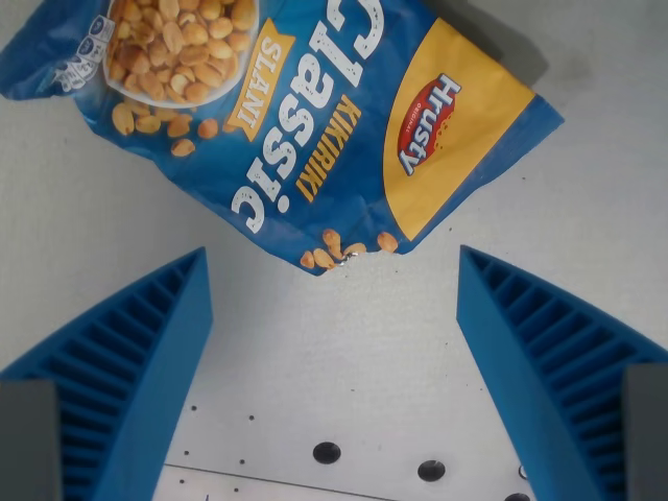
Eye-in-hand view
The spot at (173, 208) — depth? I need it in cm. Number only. 33.8
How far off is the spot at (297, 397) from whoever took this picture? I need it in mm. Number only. 390
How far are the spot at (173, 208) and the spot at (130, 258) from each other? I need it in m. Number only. 0.040
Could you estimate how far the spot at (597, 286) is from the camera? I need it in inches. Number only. 14.1
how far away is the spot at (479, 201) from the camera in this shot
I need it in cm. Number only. 33.8
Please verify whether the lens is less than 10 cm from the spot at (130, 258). No
